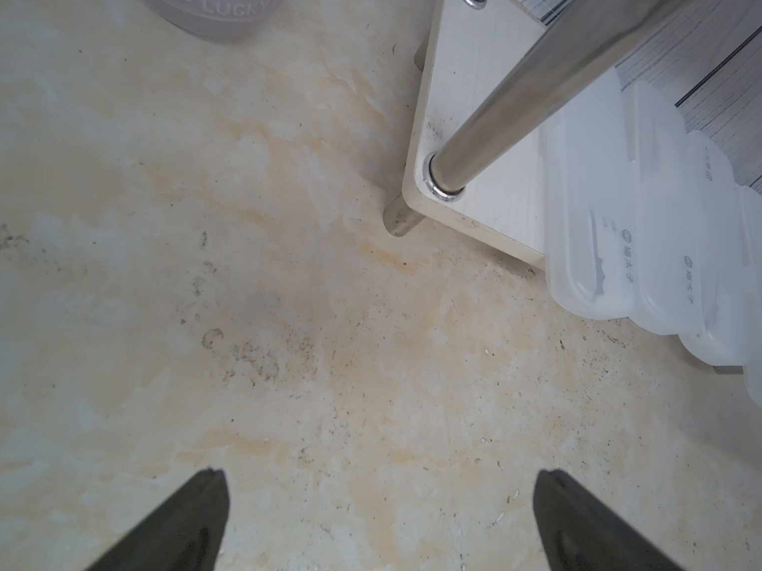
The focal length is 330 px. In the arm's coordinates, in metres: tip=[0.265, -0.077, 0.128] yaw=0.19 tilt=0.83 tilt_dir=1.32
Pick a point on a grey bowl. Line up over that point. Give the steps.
Grey bowl: pixel (218, 6)
Spot straight below the gripper: (287, 431)
Offset right in the picture ≈ -0.061 m
Offset up in the picture ≈ 0.210 m
Picture right, in the arm's axes = (cos(yaw), sin(yaw)) = (cos(0.19), sin(0.19)) = (0.982, 0.189)
Picture up, in the arm's axes = (-sin(yaw), cos(yaw)) = (-0.189, 0.982)
Move = offset right × picture right + offset up × picture up = -0.061 × (0.982, 0.189) + 0.210 × (-0.189, 0.982) = (-0.100, 0.195) m
Goal = tip + move = (0.265, -0.077) + (-0.100, 0.195) = (0.165, 0.118) m
Length of the move = √((-0.100)² + 0.195²) = 0.219 m
Lined up before moving (within 0.02 m)? 0.219 ≥ 0.02, so no
